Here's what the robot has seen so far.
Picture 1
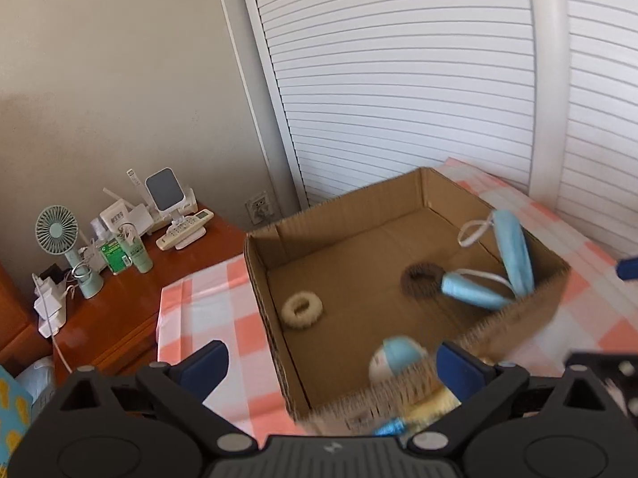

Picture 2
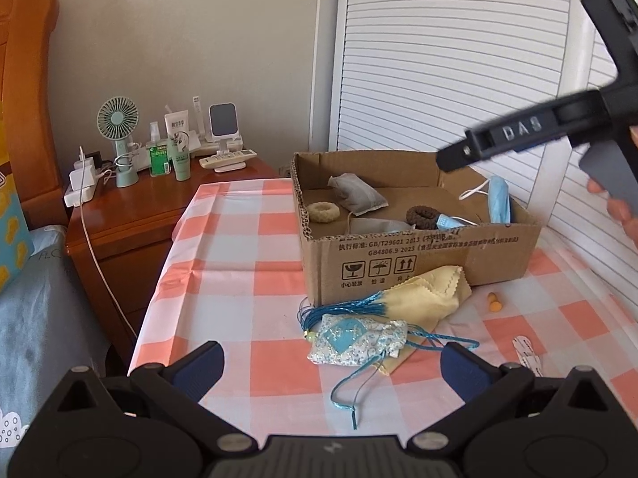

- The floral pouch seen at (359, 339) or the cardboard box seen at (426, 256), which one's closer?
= floral pouch
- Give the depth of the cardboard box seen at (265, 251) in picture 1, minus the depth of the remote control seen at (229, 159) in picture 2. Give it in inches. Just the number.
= -12.4
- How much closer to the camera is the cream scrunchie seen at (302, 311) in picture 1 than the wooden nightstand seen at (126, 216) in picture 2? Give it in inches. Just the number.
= 7.8
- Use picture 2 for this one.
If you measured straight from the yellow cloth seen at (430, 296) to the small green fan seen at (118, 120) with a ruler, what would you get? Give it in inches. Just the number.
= 28.8
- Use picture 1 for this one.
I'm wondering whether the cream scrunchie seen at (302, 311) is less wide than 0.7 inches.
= No.
